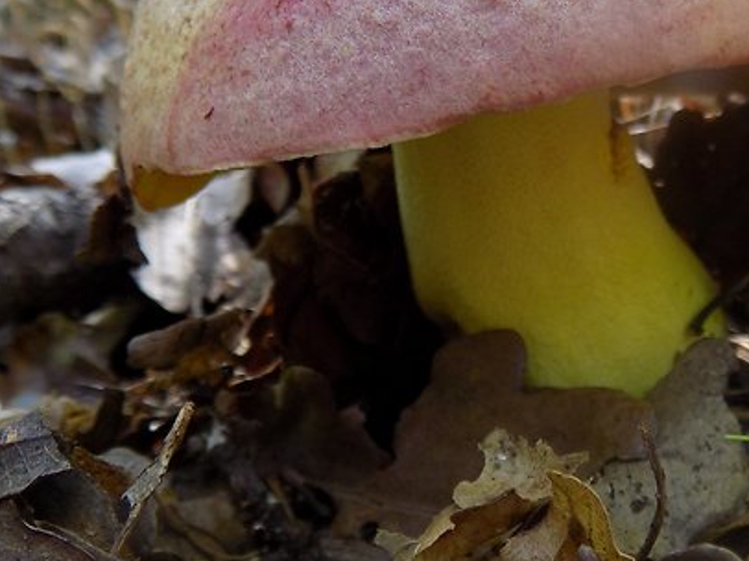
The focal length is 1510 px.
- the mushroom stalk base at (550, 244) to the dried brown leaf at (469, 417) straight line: 0.027 m
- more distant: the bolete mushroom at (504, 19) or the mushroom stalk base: the mushroom stalk base
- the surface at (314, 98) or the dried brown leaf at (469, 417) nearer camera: the surface at (314, 98)
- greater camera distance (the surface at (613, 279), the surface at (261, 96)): the surface at (613, 279)
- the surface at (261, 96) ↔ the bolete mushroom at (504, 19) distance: 0.030 m
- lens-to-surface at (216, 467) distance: 0.217 m
